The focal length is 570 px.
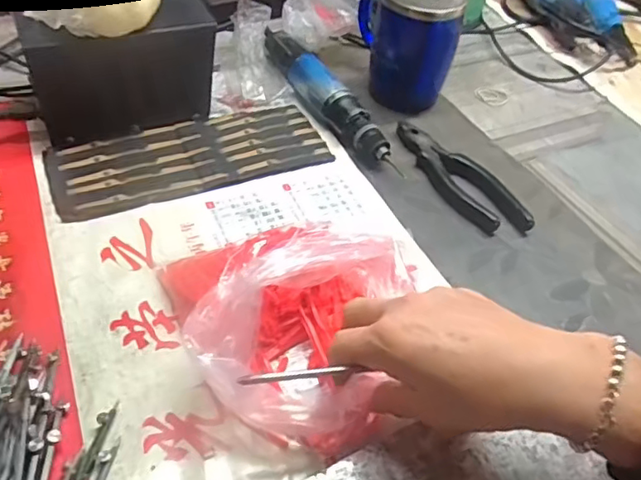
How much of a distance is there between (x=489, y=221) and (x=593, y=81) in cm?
34.9

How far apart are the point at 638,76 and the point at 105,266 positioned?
0.665m

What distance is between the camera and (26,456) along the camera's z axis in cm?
31.3

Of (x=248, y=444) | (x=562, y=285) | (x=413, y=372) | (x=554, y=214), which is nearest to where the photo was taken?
(x=413, y=372)

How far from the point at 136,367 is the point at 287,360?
0.326ft

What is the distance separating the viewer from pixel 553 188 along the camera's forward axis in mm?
542

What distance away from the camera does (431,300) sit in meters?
0.303

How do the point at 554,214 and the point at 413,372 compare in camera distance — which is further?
the point at 554,214

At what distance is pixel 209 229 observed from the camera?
1.530ft

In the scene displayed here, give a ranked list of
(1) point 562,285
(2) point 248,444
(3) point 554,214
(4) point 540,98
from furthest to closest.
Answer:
(4) point 540,98 → (3) point 554,214 → (1) point 562,285 → (2) point 248,444

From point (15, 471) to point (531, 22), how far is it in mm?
786

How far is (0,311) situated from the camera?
0.392m

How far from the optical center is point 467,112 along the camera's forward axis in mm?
630

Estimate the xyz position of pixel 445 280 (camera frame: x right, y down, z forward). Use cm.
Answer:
(9.8, 3.2, 44.3)

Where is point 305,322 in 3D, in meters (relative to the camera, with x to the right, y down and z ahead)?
(-0.011, 0.057, 0.392)

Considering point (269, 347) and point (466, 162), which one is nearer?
point (269, 347)

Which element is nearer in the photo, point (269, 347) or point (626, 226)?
point (269, 347)

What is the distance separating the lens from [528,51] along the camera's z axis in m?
0.749

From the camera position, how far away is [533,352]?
0.876ft

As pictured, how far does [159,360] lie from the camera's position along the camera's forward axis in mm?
377

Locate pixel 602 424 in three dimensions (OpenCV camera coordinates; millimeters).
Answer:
(123, 81, 248)

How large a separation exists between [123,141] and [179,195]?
9.1cm

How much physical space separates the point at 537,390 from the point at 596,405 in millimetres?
24
